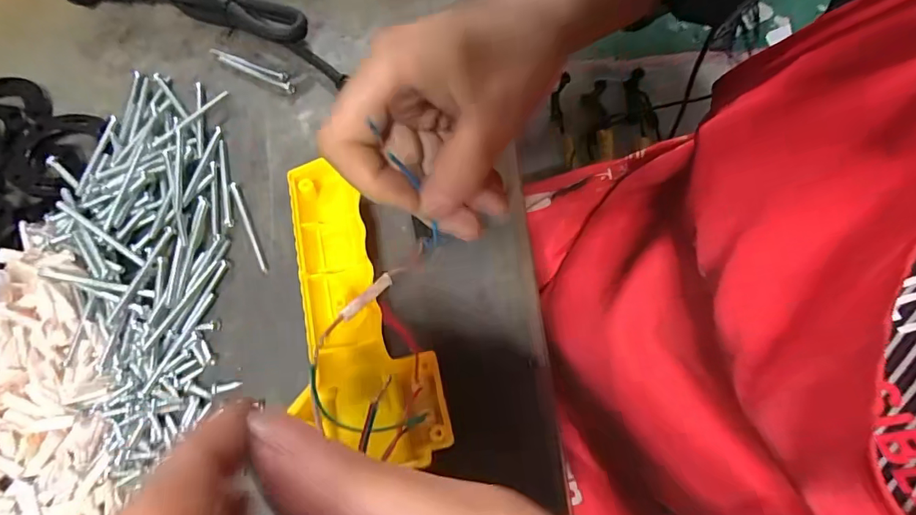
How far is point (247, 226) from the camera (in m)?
0.25
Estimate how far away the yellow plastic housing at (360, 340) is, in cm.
23.1
